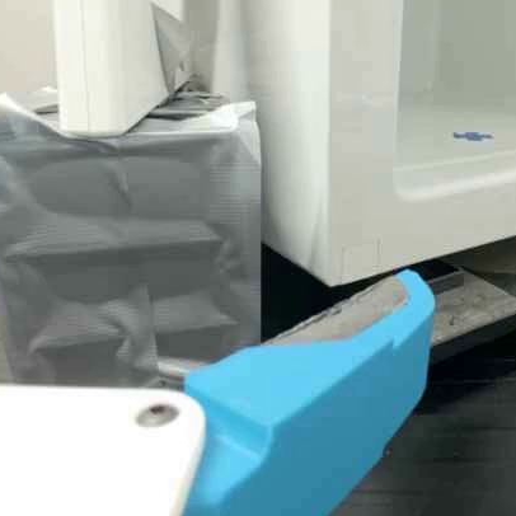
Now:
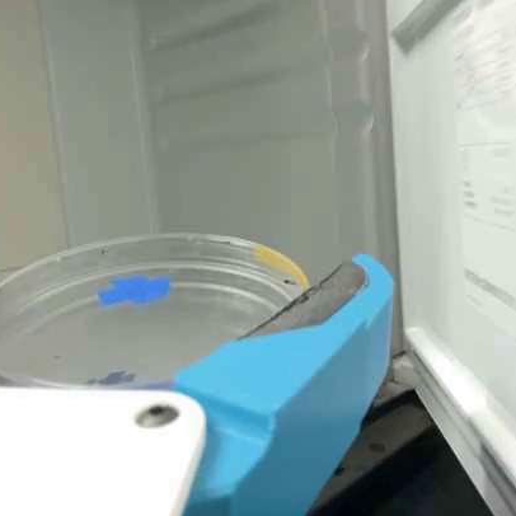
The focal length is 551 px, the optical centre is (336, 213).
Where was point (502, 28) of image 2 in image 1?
out of view
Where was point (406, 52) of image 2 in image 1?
out of view
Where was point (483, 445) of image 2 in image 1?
out of view
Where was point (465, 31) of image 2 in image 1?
out of view
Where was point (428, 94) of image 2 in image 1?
out of view
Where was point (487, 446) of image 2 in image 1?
out of view
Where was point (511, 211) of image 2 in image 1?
out of view
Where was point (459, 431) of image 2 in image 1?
out of view
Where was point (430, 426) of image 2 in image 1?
out of view
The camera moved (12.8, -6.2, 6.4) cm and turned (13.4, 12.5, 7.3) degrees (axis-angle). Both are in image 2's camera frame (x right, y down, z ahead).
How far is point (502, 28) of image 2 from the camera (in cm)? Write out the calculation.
In image 1: out of view, so can't triangulate
Depth ≈ 18.2 cm
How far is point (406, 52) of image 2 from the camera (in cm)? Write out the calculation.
In image 1: out of view, so can't triangulate
Depth ≈ 29.1 cm
